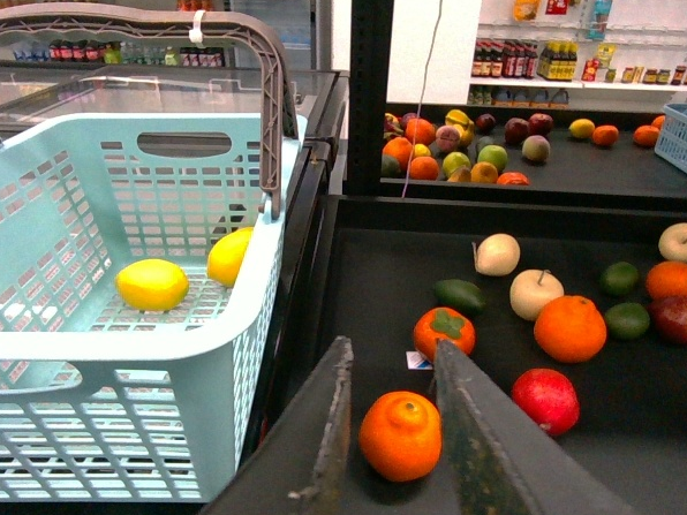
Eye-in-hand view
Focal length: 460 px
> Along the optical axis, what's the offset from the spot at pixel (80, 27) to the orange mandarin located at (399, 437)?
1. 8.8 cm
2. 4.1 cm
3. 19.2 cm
3.
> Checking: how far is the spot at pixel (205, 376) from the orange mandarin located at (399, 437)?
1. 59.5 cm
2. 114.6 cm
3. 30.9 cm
3.
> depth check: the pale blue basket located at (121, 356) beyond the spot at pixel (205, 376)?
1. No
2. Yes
1.
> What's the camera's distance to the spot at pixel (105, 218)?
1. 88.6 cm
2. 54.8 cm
2.
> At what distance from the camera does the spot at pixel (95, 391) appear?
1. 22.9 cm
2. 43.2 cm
1.
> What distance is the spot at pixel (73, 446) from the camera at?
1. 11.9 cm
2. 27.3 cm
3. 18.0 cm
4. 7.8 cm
2.
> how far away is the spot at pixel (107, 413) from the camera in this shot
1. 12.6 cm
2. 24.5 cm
2.
